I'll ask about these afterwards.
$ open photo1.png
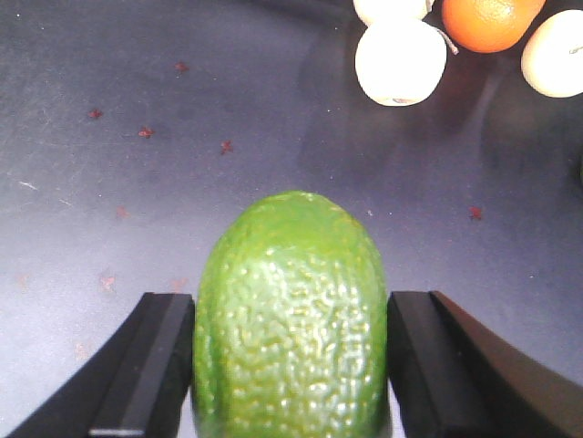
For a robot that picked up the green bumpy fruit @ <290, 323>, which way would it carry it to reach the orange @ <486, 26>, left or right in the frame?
Right.

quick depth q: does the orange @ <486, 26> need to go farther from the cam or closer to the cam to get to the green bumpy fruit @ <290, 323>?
Closer.

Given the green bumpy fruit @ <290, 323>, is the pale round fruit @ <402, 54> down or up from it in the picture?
Up.

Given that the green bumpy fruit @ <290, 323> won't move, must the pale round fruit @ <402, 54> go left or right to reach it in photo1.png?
Left.

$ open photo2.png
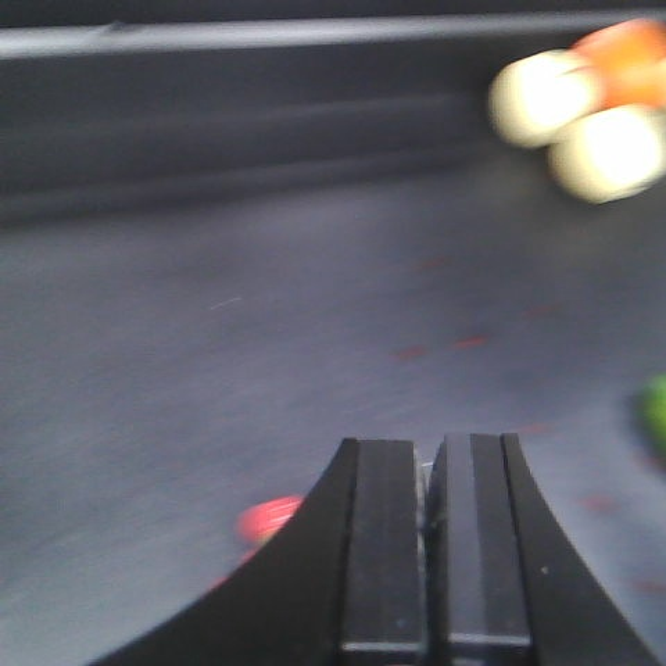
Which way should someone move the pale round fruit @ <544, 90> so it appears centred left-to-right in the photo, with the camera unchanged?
Left.

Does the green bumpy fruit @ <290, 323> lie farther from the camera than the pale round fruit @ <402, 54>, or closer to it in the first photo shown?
Closer.

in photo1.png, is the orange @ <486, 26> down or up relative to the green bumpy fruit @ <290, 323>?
Up.

